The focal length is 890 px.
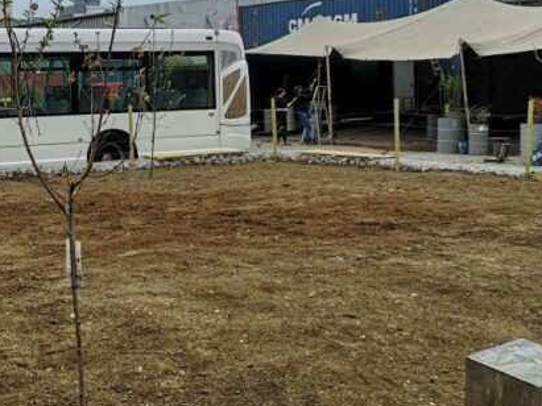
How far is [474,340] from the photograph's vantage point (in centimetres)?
598

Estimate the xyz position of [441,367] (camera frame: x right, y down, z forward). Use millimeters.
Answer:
(950, 931, 5456)

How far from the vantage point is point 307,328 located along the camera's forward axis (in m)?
5.92

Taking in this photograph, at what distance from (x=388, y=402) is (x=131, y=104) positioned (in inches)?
503

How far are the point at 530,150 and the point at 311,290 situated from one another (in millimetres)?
8854

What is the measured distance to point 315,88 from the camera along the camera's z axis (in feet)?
72.5

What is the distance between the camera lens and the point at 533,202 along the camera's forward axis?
12.1m

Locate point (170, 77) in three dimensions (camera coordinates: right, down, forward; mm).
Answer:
(-1893, -2387, 16732)

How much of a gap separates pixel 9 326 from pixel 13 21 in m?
2.27

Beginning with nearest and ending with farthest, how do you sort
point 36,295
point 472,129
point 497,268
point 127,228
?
point 36,295 < point 497,268 < point 127,228 < point 472,129

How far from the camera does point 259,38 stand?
2899 centimetres

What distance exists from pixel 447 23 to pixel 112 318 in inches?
625

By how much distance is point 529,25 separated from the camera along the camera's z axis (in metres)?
18.2

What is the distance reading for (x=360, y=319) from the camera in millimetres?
6226

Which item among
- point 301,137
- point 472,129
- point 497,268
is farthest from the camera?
point 301,137

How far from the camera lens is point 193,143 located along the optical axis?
57.4 ft

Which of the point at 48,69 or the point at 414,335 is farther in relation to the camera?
the point at 48,69

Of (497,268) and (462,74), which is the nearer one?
(497,268)

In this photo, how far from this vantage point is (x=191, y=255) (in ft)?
27.2

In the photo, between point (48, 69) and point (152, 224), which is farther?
point (48, 69)

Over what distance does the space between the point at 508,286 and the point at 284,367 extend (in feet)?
9.04

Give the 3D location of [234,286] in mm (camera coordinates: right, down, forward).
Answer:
(-299, 643, 7031)

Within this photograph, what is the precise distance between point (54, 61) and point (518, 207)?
8193 millimetres
